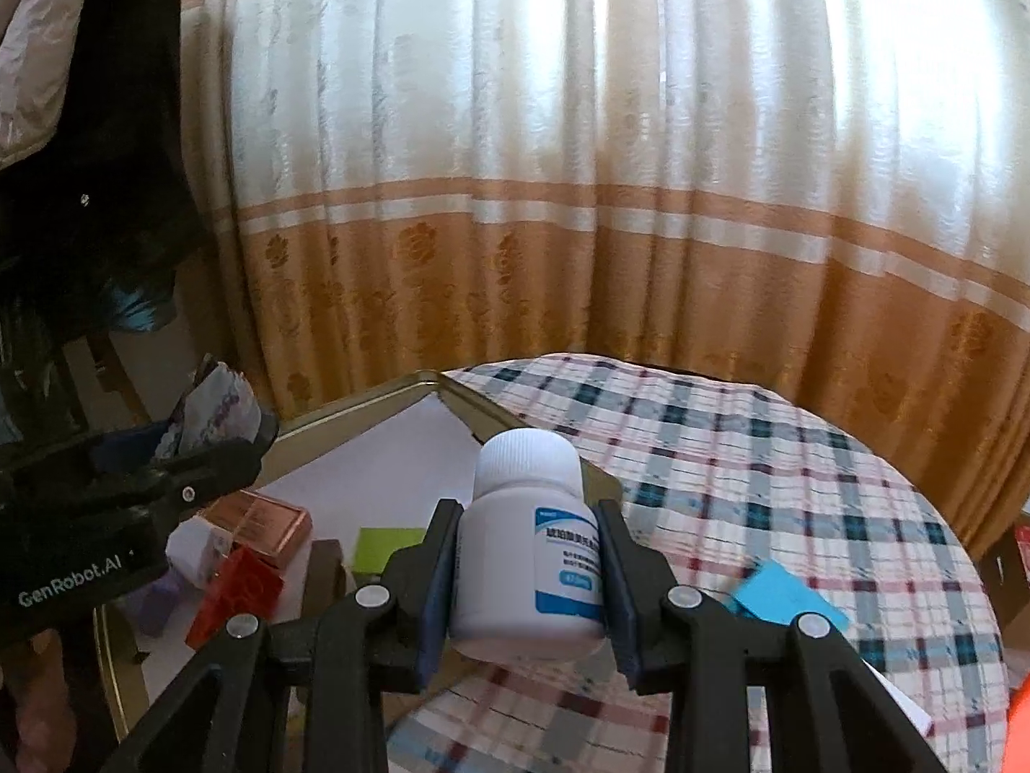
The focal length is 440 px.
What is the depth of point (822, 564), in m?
0.227
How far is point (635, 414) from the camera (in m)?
0.382
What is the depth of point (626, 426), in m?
0.371
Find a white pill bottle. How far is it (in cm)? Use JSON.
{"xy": [528, 575], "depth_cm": 8.4}
